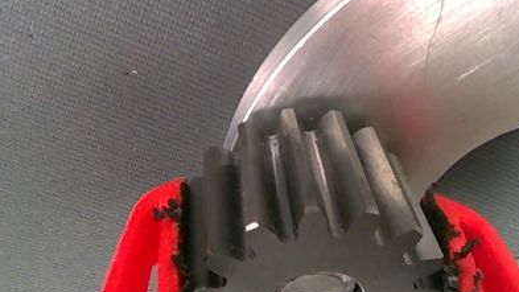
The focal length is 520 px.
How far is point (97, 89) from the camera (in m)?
0.102
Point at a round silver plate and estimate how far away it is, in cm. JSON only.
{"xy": [514, 15], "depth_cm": 9.0}
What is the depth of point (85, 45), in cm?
9.7
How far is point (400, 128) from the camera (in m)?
0.101
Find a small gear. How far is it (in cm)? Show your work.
Pixel: (314, 253)
Edge pixels: (189, 238), (438, 246)
Apparent span = √((438 - 189)² + (246 - 238)²) = 249 px
Physical span ≈ 3.9 cm
Distance = focal length · physical span / apparent span = 520 · 3.9 / 249 = 8.1 cm
